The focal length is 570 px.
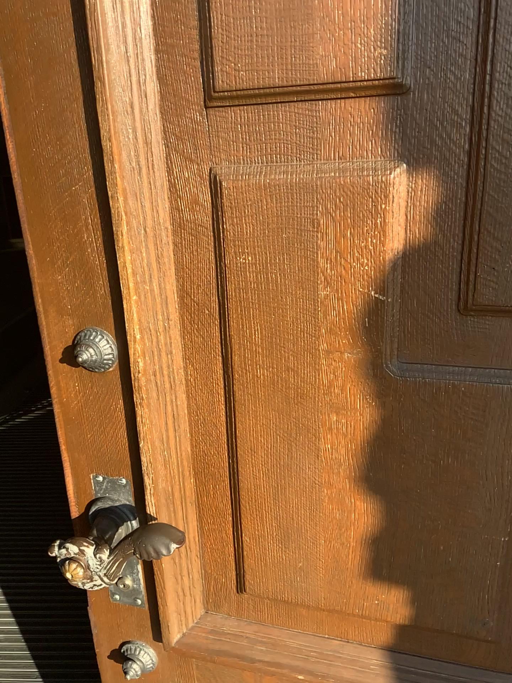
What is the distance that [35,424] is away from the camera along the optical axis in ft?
10.3

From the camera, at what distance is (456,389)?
1.99ft

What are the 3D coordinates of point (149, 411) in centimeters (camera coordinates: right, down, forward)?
(-13, 10, 72)

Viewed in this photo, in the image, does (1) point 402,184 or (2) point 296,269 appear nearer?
(1) point 402,184

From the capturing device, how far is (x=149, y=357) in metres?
0.70

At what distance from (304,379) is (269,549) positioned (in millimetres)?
257

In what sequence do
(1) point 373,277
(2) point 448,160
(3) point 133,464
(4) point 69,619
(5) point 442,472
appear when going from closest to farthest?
(2) point 448,160, (1) point 373,277, (5) point 442,472, (3) point 133,464, (4) point 69,619

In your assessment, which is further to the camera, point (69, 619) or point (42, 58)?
point (69, 619)

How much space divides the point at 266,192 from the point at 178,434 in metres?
0.34

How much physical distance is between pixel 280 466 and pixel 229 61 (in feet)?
1.52

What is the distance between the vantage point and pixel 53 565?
2117mm

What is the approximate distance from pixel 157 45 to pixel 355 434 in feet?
1.57

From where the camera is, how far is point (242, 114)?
1.94 feet

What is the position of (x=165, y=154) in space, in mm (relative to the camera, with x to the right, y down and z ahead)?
(-99, -197, 625)

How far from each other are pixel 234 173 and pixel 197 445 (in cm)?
35

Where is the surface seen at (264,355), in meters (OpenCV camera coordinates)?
(0.01, 0.02, 0.66)

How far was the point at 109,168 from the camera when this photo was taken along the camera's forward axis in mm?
618

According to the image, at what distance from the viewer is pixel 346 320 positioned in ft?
2.02

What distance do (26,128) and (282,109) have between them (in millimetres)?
303

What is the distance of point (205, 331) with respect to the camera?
0.69 m

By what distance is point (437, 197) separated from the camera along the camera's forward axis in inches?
22.2

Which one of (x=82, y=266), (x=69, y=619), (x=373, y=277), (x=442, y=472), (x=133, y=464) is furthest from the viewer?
(x=69, y=619)

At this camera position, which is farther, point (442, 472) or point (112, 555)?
point (112, 555)
